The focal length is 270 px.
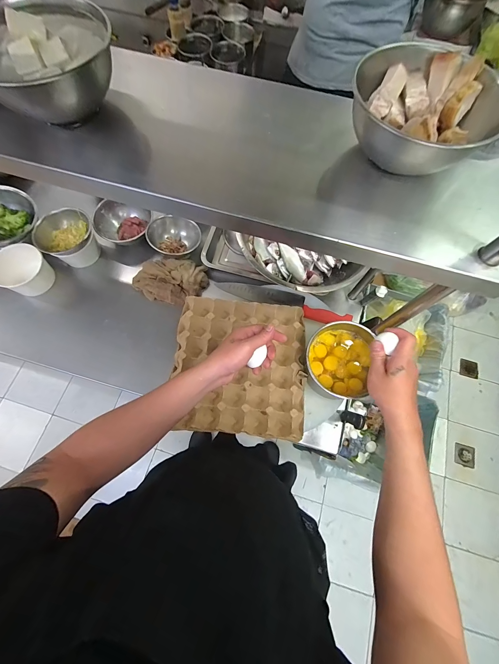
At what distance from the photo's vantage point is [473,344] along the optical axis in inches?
67.86

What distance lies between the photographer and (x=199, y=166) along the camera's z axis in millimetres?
641

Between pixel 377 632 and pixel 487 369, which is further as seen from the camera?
pixel 487 369

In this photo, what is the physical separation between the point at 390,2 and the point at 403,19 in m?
0.106

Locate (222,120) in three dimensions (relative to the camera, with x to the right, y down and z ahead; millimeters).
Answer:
(-61, -476, 607)

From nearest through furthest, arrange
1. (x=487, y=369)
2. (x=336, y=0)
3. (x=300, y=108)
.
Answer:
(x=300, y=108)
(x=336, y=0)
(x=487, y=369)

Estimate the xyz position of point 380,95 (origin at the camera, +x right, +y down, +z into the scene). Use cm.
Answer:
(15.5, -28.1, 32.1)

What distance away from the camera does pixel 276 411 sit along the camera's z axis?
21.66 inches

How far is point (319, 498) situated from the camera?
1.400 metres

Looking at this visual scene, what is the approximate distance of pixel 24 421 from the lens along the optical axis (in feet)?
4.990

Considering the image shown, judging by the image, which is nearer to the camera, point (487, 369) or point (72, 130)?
point (72, 130)

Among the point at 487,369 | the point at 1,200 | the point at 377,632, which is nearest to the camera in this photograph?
the point at 377,632

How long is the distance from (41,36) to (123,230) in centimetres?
55.0

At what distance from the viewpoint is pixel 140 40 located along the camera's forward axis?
1.612 meters

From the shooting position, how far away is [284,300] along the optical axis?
690 millimetres

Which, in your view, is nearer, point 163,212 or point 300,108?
point 300,108

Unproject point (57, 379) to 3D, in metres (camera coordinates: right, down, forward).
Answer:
(-1.099, 0.270, 1.549)

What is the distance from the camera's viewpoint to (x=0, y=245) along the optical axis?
77.0cm

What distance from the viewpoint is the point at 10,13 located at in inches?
11.41

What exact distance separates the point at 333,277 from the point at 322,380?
34.3 cm

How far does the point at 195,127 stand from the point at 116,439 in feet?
2.055

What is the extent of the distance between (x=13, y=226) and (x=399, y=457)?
1.101 m

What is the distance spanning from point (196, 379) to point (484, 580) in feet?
6.153
